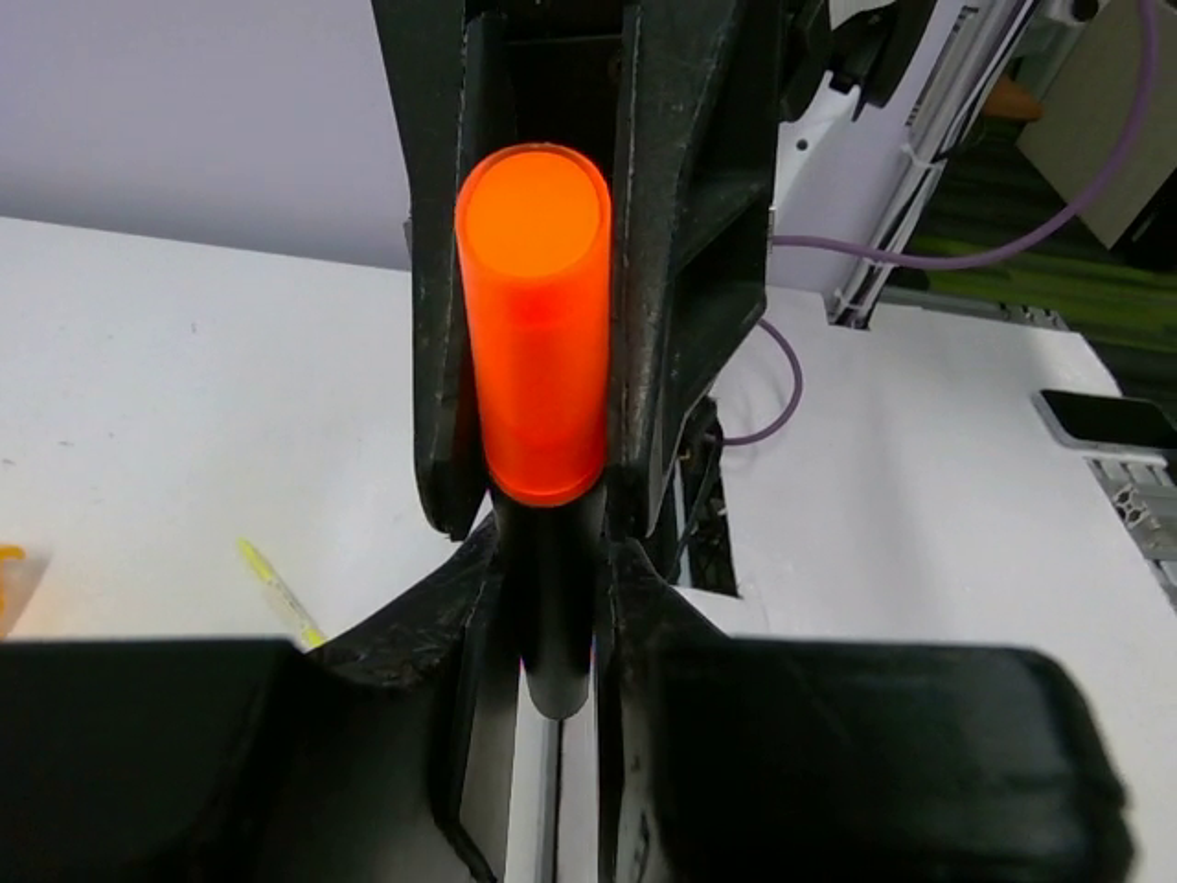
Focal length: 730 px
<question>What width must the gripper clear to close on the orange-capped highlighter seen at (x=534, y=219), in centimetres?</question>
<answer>1.5 centimetres</answer>
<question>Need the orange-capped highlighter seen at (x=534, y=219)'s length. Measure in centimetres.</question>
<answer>4.3 centimetres</answer>
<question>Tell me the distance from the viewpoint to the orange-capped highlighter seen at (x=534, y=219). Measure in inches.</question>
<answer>2.8 inches</answer>
